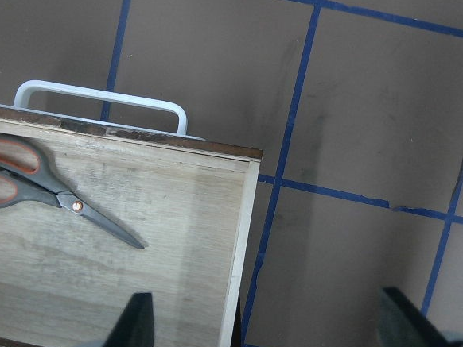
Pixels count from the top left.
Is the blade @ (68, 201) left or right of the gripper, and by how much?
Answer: Left by 0.184 m.
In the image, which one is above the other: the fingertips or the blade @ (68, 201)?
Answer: The blade @ (68, 201).
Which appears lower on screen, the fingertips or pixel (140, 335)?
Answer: Pixel (140, 335).
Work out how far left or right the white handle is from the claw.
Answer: Left by 0.210 m.
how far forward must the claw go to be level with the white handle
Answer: Approximately 0.201 m.
